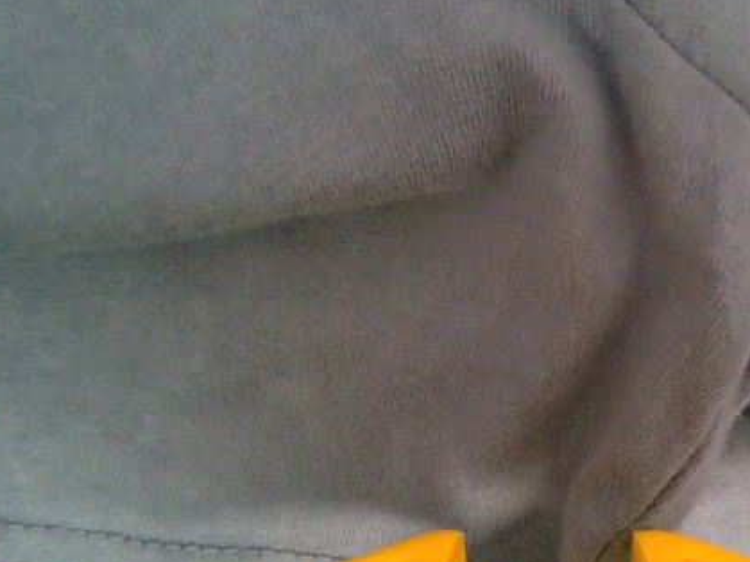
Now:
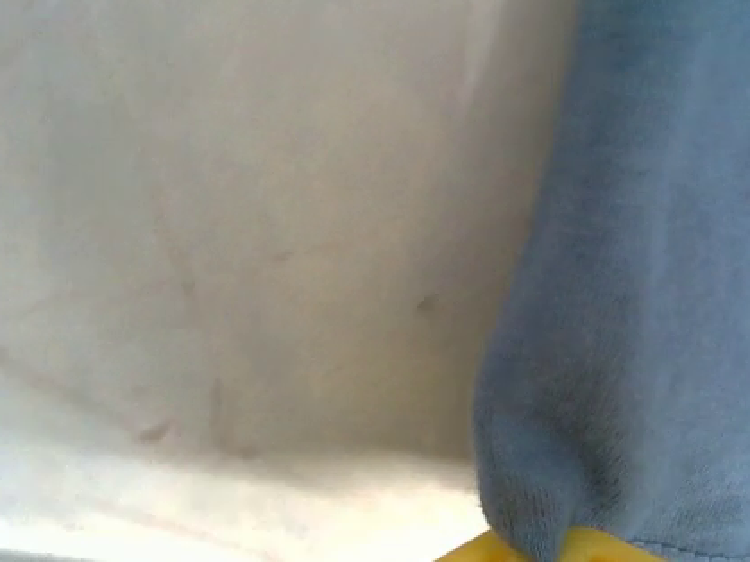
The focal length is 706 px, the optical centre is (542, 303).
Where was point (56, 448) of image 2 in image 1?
out of view
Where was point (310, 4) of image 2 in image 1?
out of view
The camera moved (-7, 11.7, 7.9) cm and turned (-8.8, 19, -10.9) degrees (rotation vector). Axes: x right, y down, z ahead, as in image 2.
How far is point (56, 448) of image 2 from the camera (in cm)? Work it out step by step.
Match in image 1: out of view, so can't triangulate
Depth by eye ≈ 8.2 cm
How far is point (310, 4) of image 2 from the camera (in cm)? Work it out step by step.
Match in image 1: out of view, so can't triangulate
Depth by eye ≈ 6.6 cm
